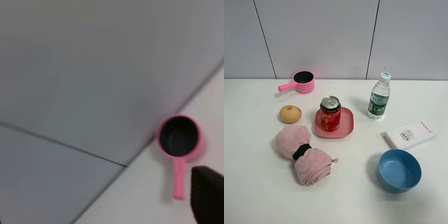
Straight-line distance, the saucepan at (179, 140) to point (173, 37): 21 cm.
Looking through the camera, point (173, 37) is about 49 cm away.
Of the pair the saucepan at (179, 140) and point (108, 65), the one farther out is the saucepan at (179, 140).
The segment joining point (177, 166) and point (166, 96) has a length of 14 cm.
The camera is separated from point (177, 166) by 52 cm.
